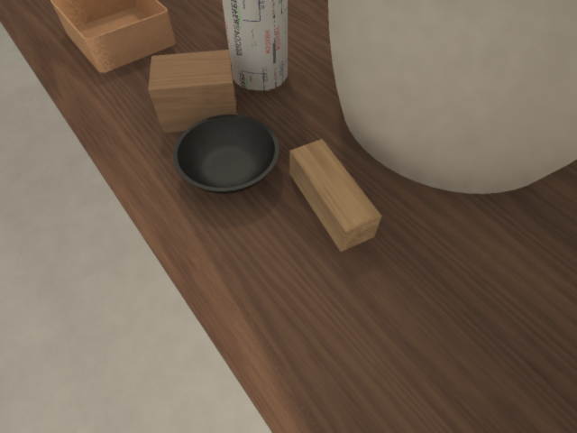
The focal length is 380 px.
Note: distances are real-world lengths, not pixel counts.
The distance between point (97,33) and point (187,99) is 20 centimetres.
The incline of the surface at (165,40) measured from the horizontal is 90°.
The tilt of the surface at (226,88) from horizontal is 90°.
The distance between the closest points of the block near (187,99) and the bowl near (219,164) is 1 centimetre.
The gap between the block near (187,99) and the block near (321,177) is 7 centimetres.
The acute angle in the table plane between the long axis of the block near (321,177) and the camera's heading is 27°.
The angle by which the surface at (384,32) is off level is 85°.
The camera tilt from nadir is 34°.
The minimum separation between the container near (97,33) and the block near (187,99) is 7 centimetres.
